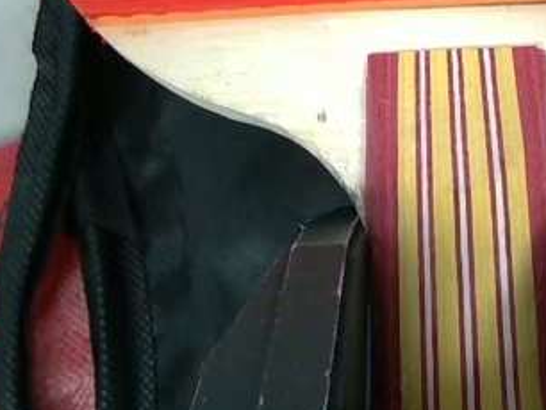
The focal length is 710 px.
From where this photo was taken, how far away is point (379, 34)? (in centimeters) 9.5 cm.
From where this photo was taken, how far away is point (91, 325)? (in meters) 0.142 m.
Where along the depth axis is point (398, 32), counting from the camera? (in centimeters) 9.4 cm.
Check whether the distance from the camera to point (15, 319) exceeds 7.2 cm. Yep.
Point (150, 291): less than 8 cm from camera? Nope.
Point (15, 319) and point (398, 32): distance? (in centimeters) 9.4 cm.
